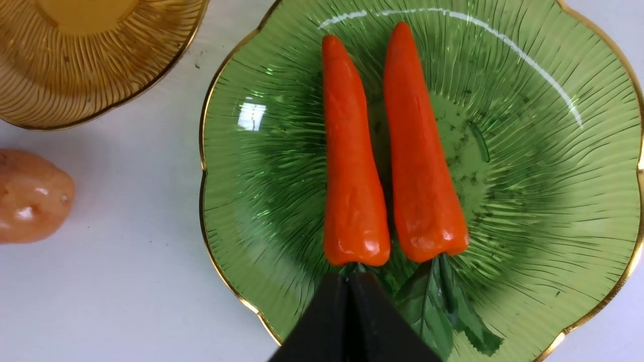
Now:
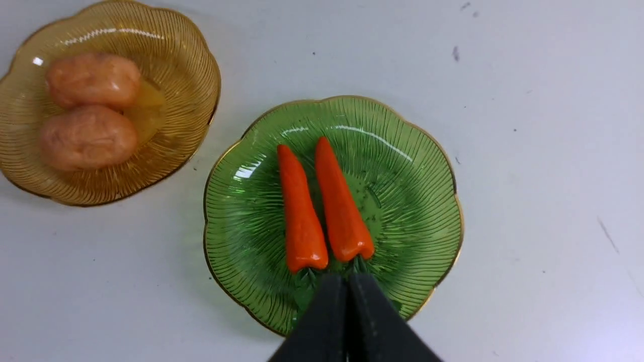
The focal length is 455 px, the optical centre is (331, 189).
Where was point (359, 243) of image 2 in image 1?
[444, 237]
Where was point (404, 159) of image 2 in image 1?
[544, 80]
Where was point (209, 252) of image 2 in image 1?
[207, 222]
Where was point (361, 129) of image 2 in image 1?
[473, 18]
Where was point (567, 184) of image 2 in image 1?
out of view
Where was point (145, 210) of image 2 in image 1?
[129, 128]
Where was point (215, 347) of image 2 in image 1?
[225, 334]
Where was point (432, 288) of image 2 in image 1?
[560, 329]
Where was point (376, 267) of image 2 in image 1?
[467, 261]
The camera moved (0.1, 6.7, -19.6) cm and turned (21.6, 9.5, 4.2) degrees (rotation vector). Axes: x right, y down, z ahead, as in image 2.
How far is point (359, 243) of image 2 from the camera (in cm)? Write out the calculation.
Same point in image 1: (444, 237)
Lens distortion: small
With the camera's turn undone = (444, 237) rotated by (-21.6, -9.5, -4.2) degrees = (384, 416)
Shift in y = 416 - 243 = 173 px
Pixels from centre = 416 - 189 = 227 px
Depth = (focal length * move down - pixels from centre * move ahead) / shift = (455 * 6.7 - 227 * (-19.6)) / 173 = (3048.5 - (-4449.2)) / 173 = 7497.7 / 173 = 43.3 cm
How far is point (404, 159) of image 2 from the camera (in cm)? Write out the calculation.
Same point in image 1: (544, 80)
Lens distortion: small
With the camera's turn undone = (544, 80) rotated by (-21.6, -9.5, -4.2) degrees = (452, 244)
Shift in y = 244 - 159 = 85 px
Pixels from centre = 244 - 189 = 55 px
Depth = (focal length * move down - pixels from centre * move ahead) / shift = (455 * 6.7 - 55 * (-19.6)) / 85 = (3048.5 - (-1078)) / 85 = 4126.5 / 85 = 48.5 cm
